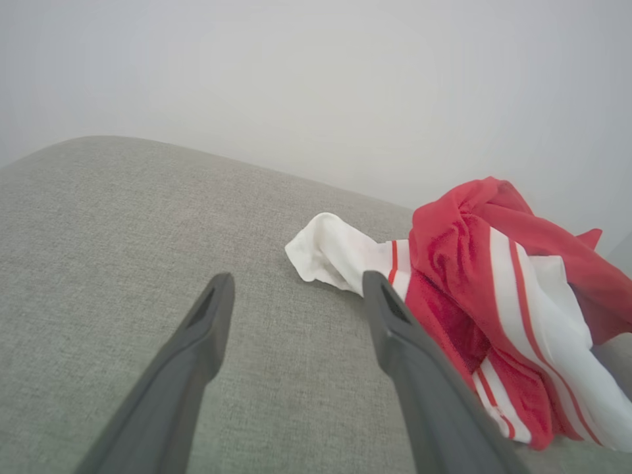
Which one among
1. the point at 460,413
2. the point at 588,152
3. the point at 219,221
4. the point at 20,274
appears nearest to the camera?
the point at 460,413

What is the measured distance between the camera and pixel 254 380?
0.177 m

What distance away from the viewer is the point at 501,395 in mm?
187

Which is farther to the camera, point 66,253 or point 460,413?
point 66,253

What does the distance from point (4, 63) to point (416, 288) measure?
712 millimetres

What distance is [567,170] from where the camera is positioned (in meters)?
0.607

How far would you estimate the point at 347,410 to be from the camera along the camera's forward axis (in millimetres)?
177

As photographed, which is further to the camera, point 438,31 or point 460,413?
point 438,31

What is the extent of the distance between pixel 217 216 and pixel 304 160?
327 millimetres

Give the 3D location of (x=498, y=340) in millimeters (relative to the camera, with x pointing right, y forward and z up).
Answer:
(96, 175, -55)

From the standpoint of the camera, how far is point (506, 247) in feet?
0.566

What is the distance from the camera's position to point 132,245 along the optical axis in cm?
23.0

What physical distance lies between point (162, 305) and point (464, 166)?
0.565m

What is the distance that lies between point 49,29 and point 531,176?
2.793 feet

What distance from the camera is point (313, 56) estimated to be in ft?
1.558

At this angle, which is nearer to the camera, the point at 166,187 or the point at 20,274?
the point at 20,274

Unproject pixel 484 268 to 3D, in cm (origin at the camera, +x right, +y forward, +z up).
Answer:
(8.7, 17.1, -1.6)

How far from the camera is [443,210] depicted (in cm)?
19.1

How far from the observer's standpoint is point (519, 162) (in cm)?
59.3

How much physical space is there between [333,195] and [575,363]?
0.250 m

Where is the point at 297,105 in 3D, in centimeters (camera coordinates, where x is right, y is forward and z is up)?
(-3.0, 51.7, 21.5)

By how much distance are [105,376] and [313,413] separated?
0.109 meters

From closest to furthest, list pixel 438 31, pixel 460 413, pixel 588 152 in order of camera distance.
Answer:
pixel 460 413 → pixel 438 31 → pixel 588 152
